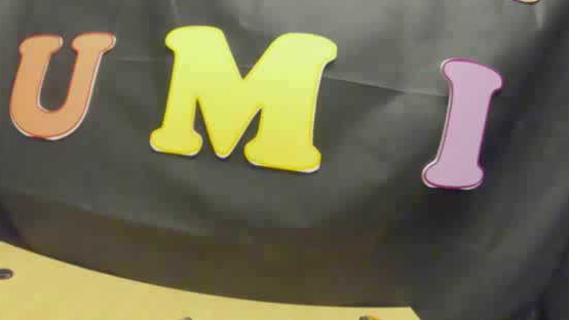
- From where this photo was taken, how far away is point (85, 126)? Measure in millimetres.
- Close to 702mm.
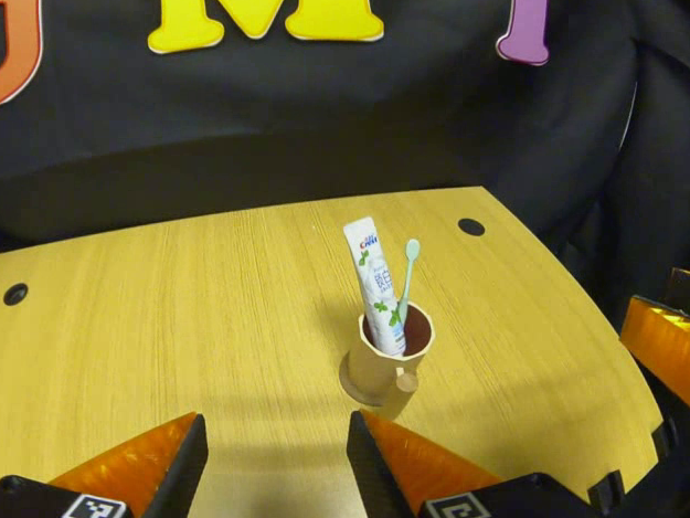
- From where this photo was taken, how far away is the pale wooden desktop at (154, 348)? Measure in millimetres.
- Close to 369mm.
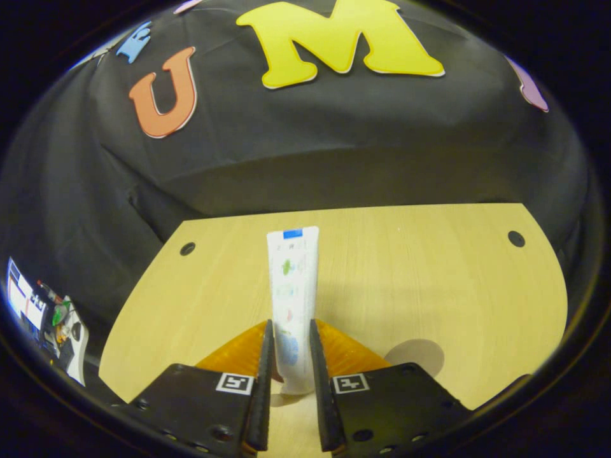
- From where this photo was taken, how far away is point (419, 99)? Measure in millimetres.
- Close to 272mm.
